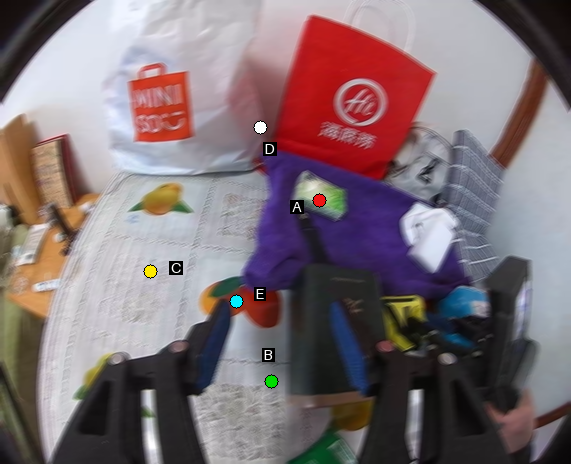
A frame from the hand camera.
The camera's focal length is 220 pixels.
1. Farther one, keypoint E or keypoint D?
Keypoint D.
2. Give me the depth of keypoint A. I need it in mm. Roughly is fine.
Its depth is about 293 mm.
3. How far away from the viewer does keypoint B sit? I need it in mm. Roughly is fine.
Roughly 177 mm from the viewpoint.
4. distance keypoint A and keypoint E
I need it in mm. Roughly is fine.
Around 173 mm, point to point.
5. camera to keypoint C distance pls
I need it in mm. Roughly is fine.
208 mm, roughly.
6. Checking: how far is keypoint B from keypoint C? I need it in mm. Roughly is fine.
roughly 169 mm
